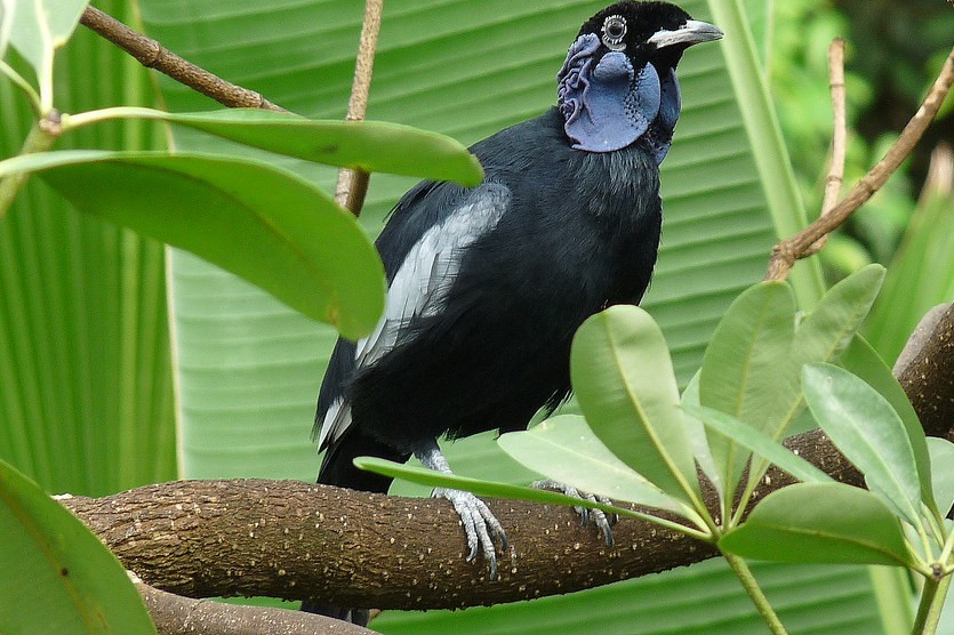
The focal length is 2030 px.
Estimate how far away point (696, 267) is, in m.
0.959
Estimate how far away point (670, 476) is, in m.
0.521
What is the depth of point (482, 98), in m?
0.970
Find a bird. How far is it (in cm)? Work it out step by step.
Location: (513, 265)
Endpoints: (302, 607), (681, 8)
Span in the image = √((681 − 302)² + (607 − 8)²) = 709 px
Physical span ≈ 31.0 cm
Depth = focal length × physical span ÷ span in the image = 2030 × 31.0 ÷ 709 = 88.8 cm
